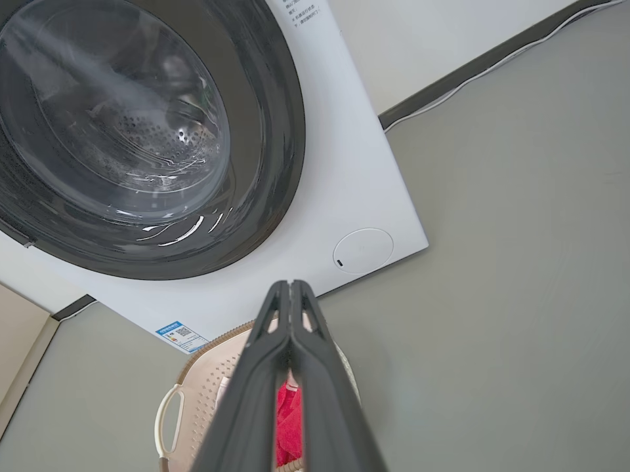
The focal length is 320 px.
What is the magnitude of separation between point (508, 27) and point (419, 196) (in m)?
0.568

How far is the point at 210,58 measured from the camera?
0.360 meters

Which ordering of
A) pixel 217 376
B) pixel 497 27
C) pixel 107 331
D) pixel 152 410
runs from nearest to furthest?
pixel 217 376
pixel 152 410
pixel 497 27
pixel 107 331

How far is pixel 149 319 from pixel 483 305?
653 millimetres

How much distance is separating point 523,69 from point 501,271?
598 millimetres

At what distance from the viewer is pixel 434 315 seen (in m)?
0.562

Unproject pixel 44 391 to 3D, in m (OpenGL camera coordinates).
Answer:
(-0.989, -0.572, -1.068)

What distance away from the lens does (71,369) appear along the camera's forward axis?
1059 millimetres

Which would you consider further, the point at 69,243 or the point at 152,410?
the point at 152,410

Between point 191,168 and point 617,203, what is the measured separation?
673 mm

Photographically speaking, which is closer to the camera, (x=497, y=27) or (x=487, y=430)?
(x=487, y=430)

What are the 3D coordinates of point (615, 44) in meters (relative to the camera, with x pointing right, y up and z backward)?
(0.661, 0.423, -0.731)

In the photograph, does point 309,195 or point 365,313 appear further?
point 365,313

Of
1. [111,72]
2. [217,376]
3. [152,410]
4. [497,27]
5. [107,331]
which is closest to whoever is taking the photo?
[111,72]

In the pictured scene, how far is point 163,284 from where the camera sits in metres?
0.609

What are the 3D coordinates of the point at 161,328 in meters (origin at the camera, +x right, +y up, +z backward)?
(-0.350, -0.212, -0.703)

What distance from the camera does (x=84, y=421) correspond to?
85.4 cm

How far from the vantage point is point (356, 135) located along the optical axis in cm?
46.8

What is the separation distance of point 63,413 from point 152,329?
0.592 m

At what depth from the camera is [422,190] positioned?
75.2cm

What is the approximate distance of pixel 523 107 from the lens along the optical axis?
0.757 metres

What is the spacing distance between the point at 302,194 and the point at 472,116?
553 millimetres

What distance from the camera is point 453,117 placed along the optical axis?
0.859 m
